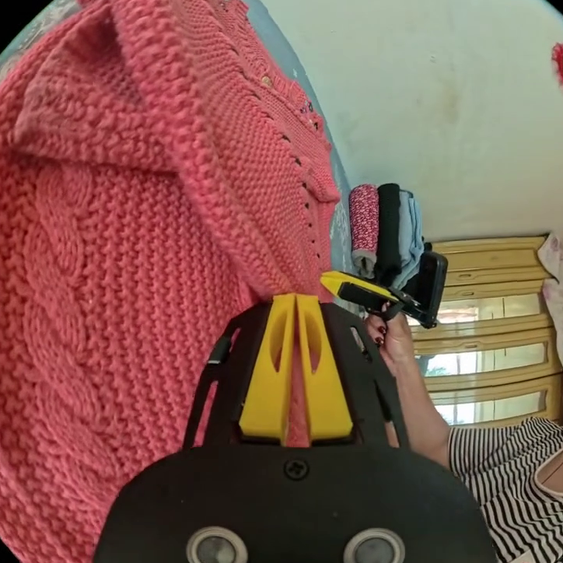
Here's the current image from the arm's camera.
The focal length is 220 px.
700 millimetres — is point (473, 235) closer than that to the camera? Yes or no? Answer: No.
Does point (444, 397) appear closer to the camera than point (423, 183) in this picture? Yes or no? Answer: No.
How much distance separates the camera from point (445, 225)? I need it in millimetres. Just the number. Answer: 1335
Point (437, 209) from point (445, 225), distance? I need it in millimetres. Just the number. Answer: 269
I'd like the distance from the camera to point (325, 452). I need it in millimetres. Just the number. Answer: 46
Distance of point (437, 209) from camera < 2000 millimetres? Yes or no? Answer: Yes.
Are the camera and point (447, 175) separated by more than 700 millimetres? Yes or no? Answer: Yes.
